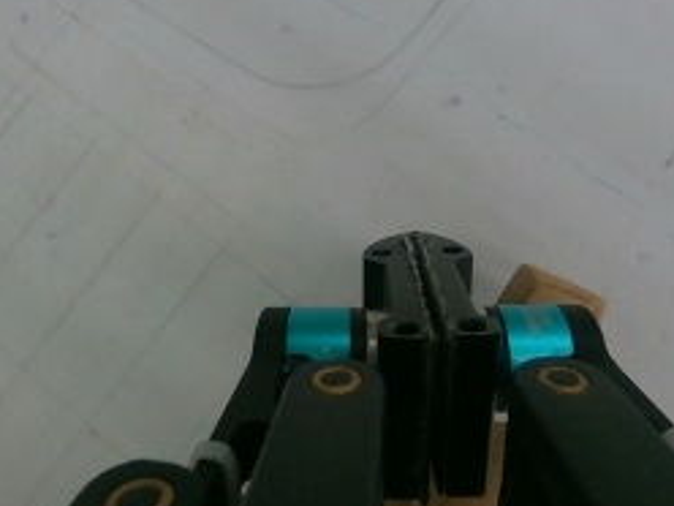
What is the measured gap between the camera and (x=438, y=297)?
8.1 cm

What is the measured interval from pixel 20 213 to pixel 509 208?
0.355 feet

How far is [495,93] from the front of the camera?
0.127 meters

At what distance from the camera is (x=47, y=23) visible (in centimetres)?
13.9

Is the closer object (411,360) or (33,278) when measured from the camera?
(411,360)

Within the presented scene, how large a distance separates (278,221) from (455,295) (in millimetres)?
56

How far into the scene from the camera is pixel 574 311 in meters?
0.083

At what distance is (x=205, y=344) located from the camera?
127 mm

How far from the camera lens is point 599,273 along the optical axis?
0.121 m

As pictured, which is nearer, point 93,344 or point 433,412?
point 433,412

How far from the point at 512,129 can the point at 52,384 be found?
114 millimetres

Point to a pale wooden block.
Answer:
(555,295)

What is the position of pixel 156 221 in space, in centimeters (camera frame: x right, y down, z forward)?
(-4.0, -0.7, 13.1)

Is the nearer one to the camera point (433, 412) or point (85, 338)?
point (433, 412)

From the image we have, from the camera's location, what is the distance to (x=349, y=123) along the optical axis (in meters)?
0.130

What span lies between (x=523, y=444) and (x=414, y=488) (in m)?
0.018

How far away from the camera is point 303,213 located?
0.128 meters

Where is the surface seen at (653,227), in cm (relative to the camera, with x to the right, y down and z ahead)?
(6.6, -0.5, 12.1)
